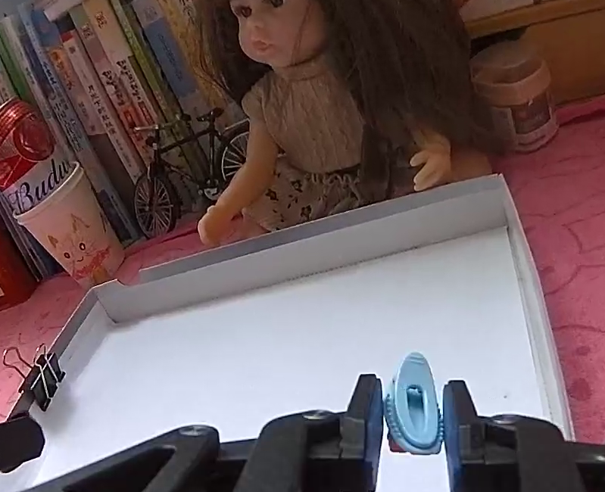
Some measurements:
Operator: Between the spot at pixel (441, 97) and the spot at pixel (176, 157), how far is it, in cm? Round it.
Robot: Approx. 27 centimetres.
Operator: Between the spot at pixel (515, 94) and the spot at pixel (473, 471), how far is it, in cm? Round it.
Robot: Approx. 33 centimetres.
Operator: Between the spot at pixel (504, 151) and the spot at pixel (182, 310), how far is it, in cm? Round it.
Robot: Approx. 25 centimetres.
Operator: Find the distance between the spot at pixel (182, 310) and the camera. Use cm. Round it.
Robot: Approx. 39 centimetres.
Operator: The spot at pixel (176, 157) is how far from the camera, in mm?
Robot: Approx. 515 millimetres.
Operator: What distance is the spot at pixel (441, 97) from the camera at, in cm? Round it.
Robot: Approx. 34 centimetres.
